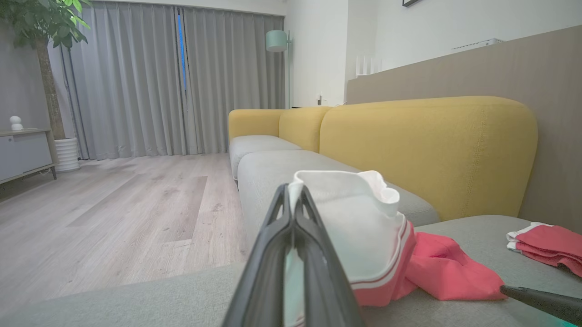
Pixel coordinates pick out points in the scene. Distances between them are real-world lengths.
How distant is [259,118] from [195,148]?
126.5 cm

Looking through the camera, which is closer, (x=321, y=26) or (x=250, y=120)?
(x=321, y=26)

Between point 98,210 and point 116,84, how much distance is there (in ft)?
7.474

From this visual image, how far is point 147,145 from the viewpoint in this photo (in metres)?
3.113

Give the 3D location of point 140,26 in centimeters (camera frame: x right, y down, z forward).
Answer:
(-193.7, -190.4, 276.1)

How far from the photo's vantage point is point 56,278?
80.2 cm

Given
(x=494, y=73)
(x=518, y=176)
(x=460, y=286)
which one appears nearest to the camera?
(x=460, y=286)

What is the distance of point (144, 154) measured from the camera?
3127 mm

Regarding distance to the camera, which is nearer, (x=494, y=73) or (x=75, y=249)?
(x=494, y=73)

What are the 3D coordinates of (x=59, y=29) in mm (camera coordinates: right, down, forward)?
(-2210, -1376, 1959)

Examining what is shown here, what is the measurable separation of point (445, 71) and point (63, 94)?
12.908 ft

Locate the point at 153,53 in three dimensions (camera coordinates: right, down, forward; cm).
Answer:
(-182.3, -160.2, 288.4)

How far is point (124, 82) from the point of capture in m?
2.860

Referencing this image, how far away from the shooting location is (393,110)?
0.970m

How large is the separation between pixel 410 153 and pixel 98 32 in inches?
148.30

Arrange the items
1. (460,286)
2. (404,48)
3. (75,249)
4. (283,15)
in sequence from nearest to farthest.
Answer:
(460,286) < (75,249) < (404,48) < (283,15)

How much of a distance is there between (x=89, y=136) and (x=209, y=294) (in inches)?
144.00

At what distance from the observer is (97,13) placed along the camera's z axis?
259.1cm

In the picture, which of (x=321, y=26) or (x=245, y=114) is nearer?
(x=321, y=26)

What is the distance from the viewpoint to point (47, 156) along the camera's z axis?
1935 millimetres

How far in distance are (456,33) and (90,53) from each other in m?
3.797

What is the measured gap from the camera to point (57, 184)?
190.0cm

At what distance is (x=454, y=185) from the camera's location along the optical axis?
0.693 metres
